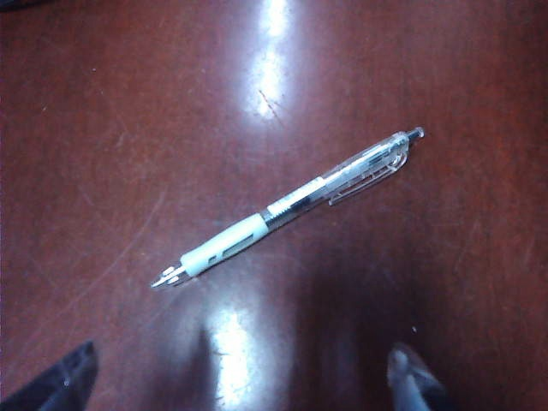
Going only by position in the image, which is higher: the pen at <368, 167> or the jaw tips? the pen at <368, 167>
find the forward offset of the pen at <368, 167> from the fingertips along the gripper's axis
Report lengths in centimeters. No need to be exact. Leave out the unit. 10
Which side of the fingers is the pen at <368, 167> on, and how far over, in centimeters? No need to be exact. 5 right
